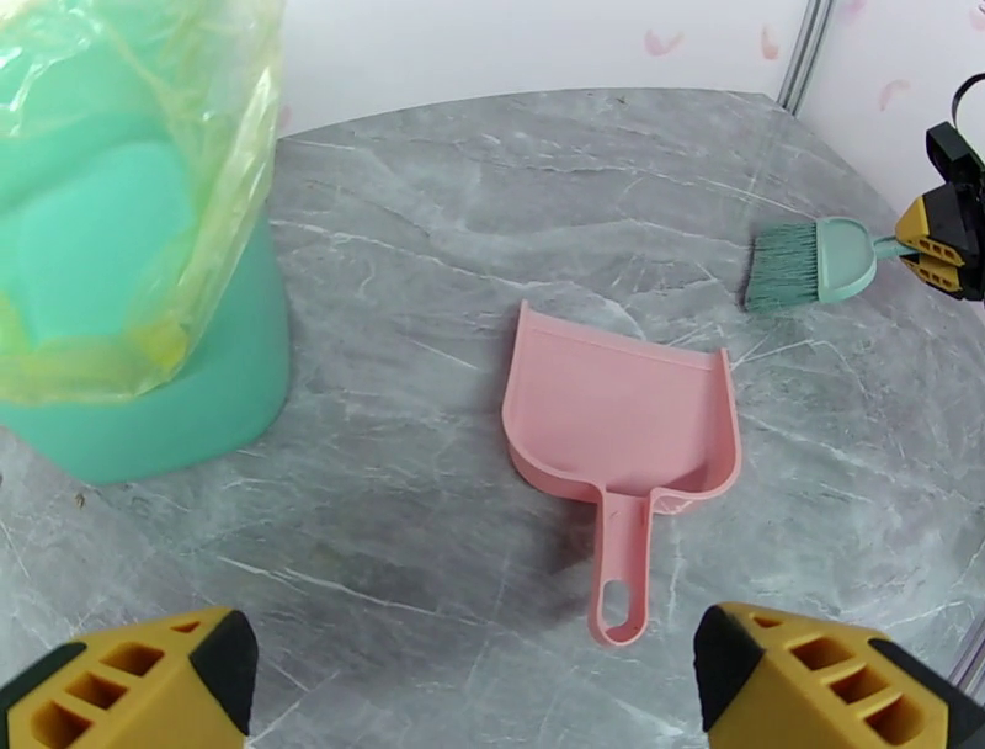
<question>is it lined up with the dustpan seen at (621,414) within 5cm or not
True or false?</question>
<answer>False</answer>
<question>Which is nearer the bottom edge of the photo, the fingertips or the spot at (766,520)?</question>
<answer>The fingertips</answer>
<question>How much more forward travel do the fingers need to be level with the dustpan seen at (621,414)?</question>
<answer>Approximately 20.4cm</answer>
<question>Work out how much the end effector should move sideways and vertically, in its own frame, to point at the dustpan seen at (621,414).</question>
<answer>Right 8.2cm; down 7.1cm</answer>
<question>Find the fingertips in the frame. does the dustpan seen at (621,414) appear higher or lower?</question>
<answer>Higher</answer>
